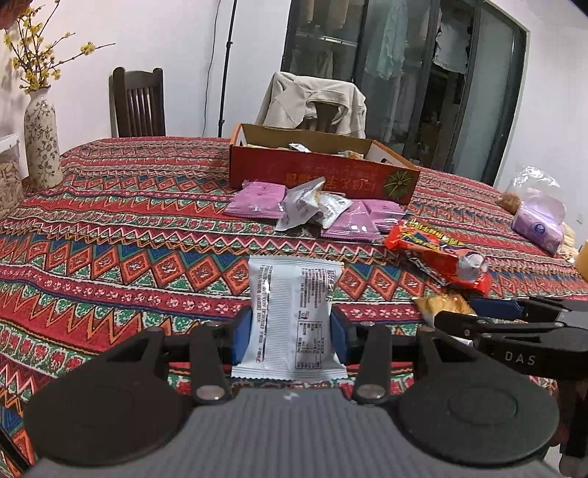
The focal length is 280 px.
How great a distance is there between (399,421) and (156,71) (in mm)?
1303

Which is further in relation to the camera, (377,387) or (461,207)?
(461,207)

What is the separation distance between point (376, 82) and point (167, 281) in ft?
8.617

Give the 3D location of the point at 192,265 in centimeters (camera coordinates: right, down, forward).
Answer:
(-9.5, 2.0, 25.3)

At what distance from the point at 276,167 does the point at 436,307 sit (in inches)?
11.60

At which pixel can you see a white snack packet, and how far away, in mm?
(291, 316), 142 mm

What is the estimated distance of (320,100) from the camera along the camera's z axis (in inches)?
48.05

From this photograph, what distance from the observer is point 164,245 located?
0.887 feet

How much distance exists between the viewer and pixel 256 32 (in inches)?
56.66

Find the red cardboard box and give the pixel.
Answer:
[323,172]

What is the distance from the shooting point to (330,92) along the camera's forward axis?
1.203 meters

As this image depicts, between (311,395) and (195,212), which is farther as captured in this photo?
(195,212)

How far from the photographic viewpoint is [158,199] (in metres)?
0.359

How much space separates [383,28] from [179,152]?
8.099 feet

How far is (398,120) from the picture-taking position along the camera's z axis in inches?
88.09

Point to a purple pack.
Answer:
(538, 217)

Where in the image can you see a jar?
[7,176]

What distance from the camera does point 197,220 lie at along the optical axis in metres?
0.325

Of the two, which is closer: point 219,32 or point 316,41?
point 219,32

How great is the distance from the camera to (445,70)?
234.4 centimetres

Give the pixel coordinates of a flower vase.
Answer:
[42, 143]

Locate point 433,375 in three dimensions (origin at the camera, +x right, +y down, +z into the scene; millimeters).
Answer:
(38, 35, 61)

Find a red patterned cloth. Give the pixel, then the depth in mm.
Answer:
[110,235], 269 mm
